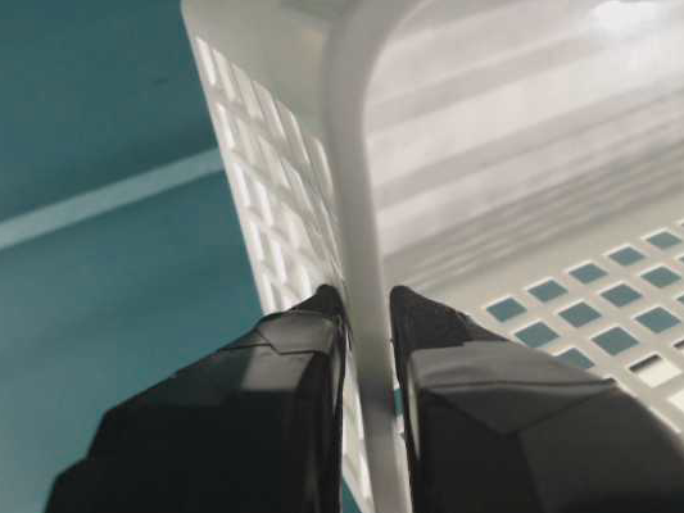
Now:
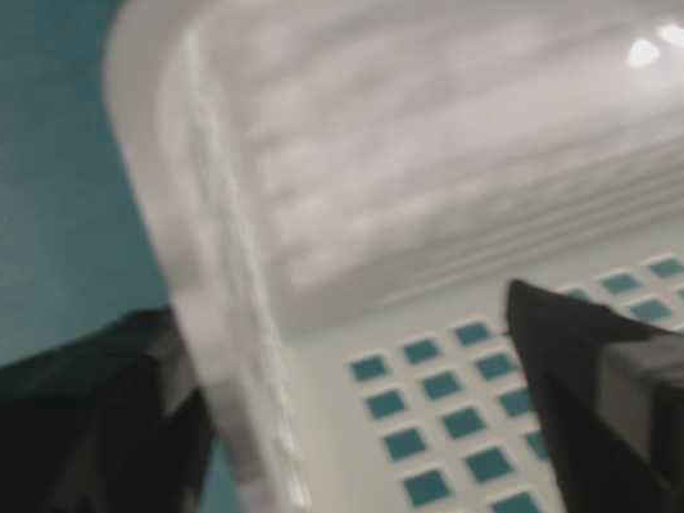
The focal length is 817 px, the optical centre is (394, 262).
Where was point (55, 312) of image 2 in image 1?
out of view
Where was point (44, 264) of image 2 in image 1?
out of view
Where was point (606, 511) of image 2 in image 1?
on the gripper
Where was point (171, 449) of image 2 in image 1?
on the gripper
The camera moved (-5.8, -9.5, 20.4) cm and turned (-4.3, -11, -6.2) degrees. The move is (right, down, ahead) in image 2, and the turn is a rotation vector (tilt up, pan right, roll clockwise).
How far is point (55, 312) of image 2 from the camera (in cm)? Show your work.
Same point in image 1: out of view, so can't triangulate
Depth ≈ 21.7 cm
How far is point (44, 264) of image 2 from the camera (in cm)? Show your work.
Same point in image 1: out of view, so can't triangulate
Depth ≈ 21.1 cm
